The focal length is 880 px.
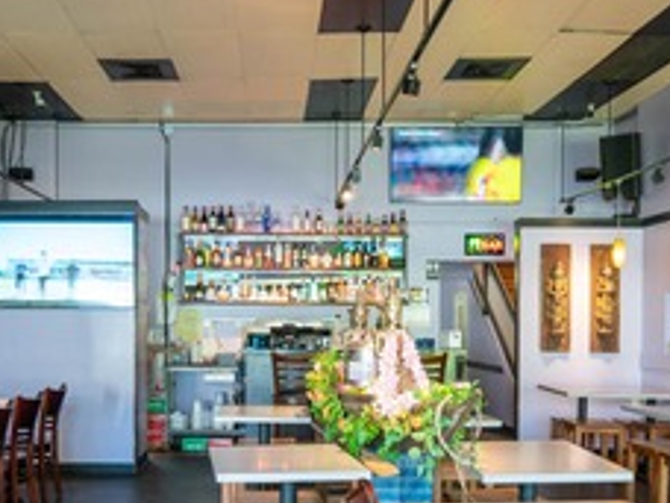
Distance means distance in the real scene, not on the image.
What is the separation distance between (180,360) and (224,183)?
2159 mm

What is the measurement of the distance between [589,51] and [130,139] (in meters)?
5.20

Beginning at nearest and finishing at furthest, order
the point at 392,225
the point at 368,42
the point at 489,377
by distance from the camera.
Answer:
the point at 368,42
the point at 392,225
the point at 489,377

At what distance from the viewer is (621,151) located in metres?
10.2

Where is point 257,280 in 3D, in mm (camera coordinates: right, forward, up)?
(-958, 10349, -381)

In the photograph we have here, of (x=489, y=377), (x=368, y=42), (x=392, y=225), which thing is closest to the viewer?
(x=368, y=42)

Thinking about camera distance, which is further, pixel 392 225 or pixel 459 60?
pixel 392 225

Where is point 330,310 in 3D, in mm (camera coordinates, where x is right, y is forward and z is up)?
(-97, 10468, -734)

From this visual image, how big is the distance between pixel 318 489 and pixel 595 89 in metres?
6.33

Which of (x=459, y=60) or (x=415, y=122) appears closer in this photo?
(x=459, y=60)

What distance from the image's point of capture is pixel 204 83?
356 inches

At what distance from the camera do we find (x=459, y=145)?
10787 millimetres

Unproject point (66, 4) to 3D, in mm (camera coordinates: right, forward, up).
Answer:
(-2092, 6852, 1863)

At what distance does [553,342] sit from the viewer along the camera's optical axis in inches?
399

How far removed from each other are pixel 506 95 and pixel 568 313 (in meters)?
2.53

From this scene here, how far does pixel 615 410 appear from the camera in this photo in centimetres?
994

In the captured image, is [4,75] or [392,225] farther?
[392,225]

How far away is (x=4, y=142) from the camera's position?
407 inches

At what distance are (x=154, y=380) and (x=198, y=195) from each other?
226 cm

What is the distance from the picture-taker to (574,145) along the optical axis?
36.3 ft

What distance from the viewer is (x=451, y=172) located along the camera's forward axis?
10.7 m

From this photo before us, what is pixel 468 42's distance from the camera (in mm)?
8000

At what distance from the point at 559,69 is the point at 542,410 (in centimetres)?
371
